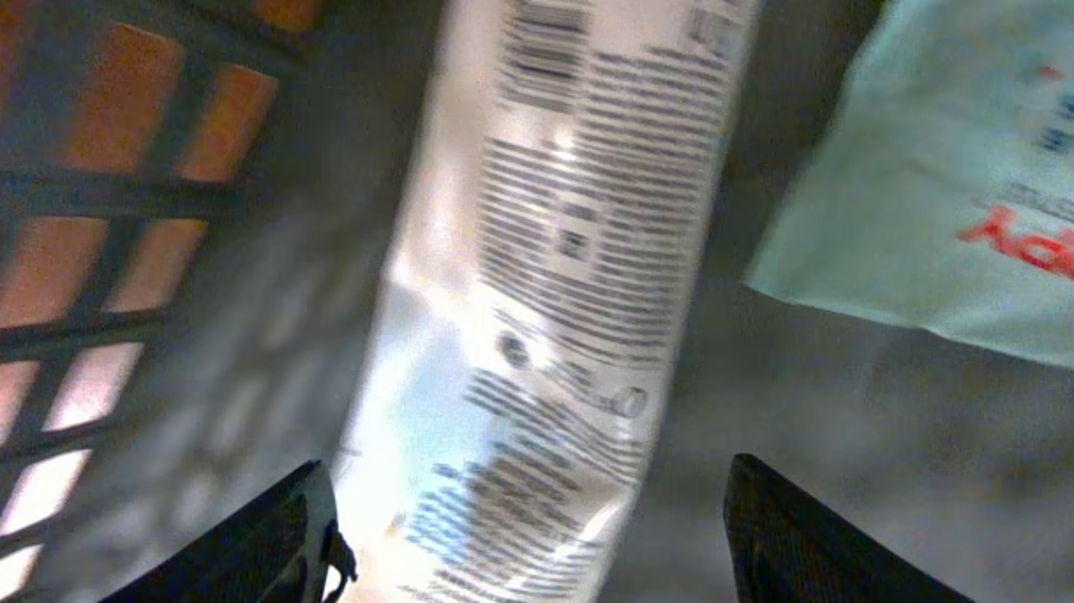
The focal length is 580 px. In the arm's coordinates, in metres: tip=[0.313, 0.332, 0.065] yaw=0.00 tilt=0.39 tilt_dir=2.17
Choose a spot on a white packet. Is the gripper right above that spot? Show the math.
White packet: pixel (542, 267)
Spot straight below the gripper: (564, 419)
Error right in the picture ≈ -0.005 m
Error up in the picture ≈ 0.034 m
Picture right, in the arm's axes = (cos(yaw), sin(yaw)) = (cos(0.00), sin(0.00)) = (1.000, 0.000)
Picture up, in the arm's axes = (-sin(yaw), cos(yaw)) = (0.000, 1.000)
Move = error right × picture right + error up × picture up = -0.005 × (1.000, 0.000) + 0.034 × (0.000, 1.000) = (-0.005, 0.034) m
Target = tip + move = (0.313, 0.332) + (-0.005, 0.034) = (0.308, 0.366) m
Length of the move = √((-0.005)² + 0.034²) = 0.034 m
Lined up (within 0.02 m)? 0.034 ≥ 0.02, so no
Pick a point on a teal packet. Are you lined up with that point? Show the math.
Teal packet: pixel (933, 231)
Spot straight below the gripper: (564, 419)
Error right in the picture ≈ 0.068 m
Error up in the picture ≈ 0.043 m
Picture right, in the arm's axes = (cos(yaw), sin(yaw)) = (cos(0.00), sin(0.00)) = (1.000, 0.000)
Picture up, in the arm's axes = (-sin(yaw), cos(yaw)) = (0.000, 1.000)
Move = error right × picture right + error up × picture up = 0.068 × (1.000, 0.000) + 0.043 × (0.000, 1.000) = (0.068, 0.043) m
Target = tip + move = (0.313, 0.332) + (0.068, 0.043) = (0.381, 0.375) m
Length of the move = √(0.068² + 0.043²) = 0.080 m
Lined up (within 0.02 m)? 0.080 ≥ 0.02, so no
